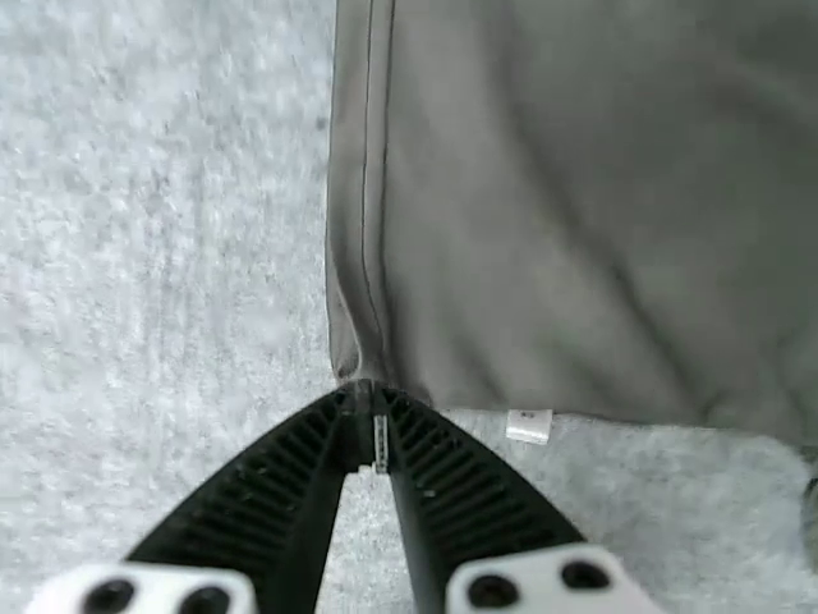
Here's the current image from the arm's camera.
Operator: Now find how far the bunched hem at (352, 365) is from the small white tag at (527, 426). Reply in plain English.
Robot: They're about 71 mm apart.
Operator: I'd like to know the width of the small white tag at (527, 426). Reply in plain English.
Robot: 17 mm or so.
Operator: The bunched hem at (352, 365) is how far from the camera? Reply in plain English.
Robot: About 210 mm from the camera.
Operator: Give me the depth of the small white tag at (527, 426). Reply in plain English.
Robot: That's 222 mm.
